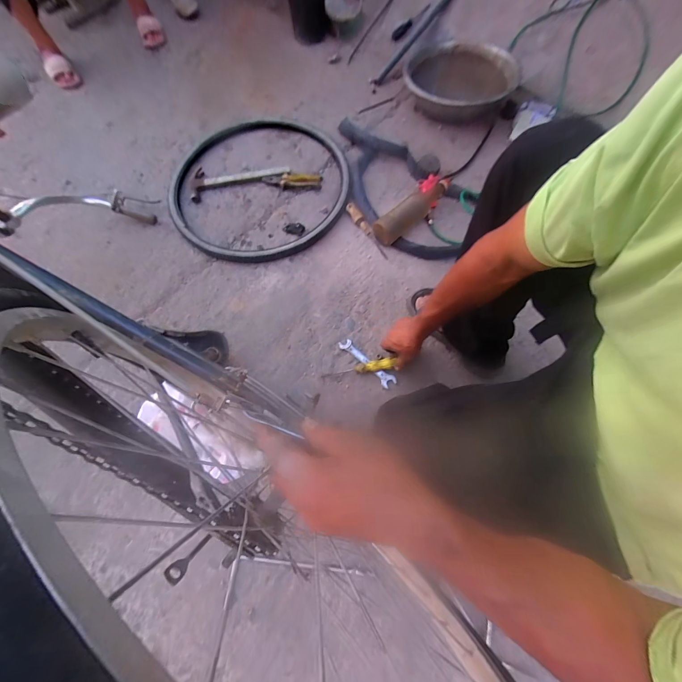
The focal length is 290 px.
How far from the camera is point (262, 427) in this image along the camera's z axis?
0.256m

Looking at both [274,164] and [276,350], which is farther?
[274,164]

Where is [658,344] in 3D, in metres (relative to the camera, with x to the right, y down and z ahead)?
(0.248, 0.003, 0.227)

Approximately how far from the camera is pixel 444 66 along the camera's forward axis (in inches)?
42.41

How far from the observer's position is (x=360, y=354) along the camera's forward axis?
76.0cm

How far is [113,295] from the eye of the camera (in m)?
0.826

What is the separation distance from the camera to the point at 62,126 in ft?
3.627

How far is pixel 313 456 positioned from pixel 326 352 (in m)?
0.548

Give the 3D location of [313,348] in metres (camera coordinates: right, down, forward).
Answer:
(-0.073, 0.021, 0.772)

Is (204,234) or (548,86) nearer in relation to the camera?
(204,234)

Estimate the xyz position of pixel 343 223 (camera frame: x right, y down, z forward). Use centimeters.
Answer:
(0.9, -36.6, 90.2)

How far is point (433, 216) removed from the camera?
0.884m

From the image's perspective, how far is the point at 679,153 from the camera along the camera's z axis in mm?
188

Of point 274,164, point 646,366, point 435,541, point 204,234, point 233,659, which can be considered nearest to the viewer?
point 435,541

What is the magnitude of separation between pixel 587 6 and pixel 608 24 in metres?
0.120

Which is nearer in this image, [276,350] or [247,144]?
[276,350]

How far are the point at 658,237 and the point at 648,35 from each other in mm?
1579

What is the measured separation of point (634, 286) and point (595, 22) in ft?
5.150

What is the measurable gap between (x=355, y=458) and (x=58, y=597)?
17.4 centimetres

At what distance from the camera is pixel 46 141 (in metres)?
1.083

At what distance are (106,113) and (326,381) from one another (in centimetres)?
142.1

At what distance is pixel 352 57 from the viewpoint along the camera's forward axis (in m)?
1.223

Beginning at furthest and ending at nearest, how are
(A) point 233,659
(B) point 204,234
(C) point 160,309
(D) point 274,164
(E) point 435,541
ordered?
(D) point 274,164
(B) point 204,234
(C) point 160,309
(A) point 233,659
(E) point 435,541
